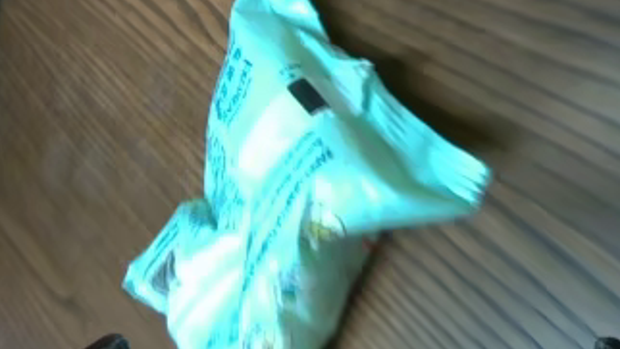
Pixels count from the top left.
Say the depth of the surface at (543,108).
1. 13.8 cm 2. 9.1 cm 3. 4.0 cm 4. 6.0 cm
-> 1
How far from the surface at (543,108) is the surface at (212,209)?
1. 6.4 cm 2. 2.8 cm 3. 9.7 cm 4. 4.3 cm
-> 3
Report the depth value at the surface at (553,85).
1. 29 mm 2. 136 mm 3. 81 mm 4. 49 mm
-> 2
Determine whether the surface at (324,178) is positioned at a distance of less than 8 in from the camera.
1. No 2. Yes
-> 2
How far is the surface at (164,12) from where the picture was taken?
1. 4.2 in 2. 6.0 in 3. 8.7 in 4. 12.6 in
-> 3
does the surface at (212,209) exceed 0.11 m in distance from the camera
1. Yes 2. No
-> 1
